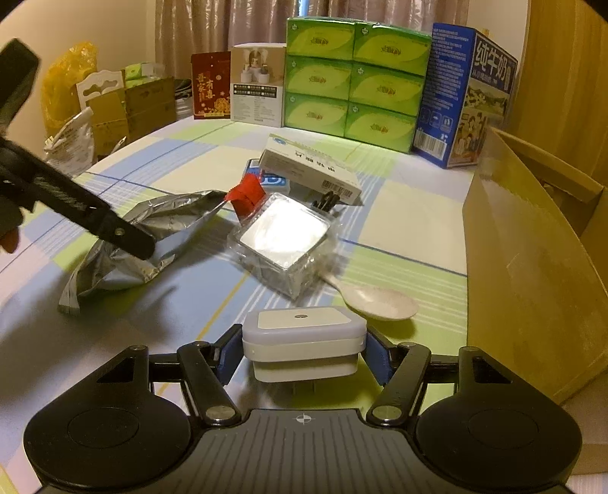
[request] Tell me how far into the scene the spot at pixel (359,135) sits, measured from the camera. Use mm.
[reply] roughly 495 mm
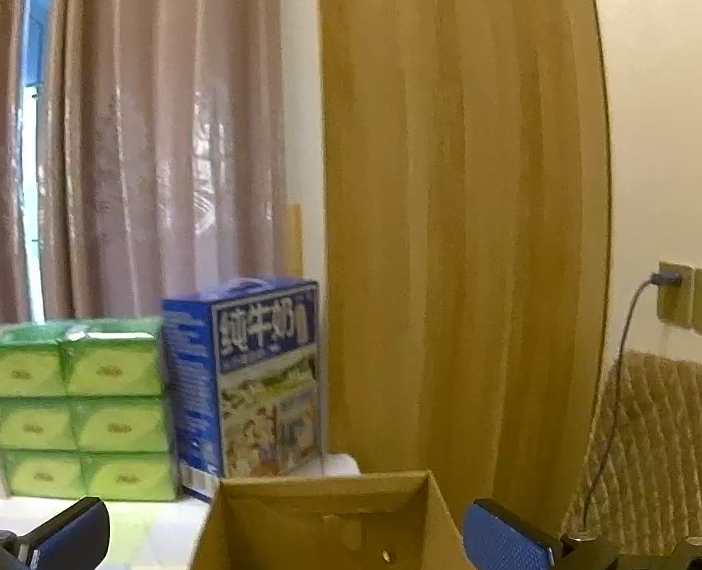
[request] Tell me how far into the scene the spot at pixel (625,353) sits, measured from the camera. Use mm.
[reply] roughly 753 mm
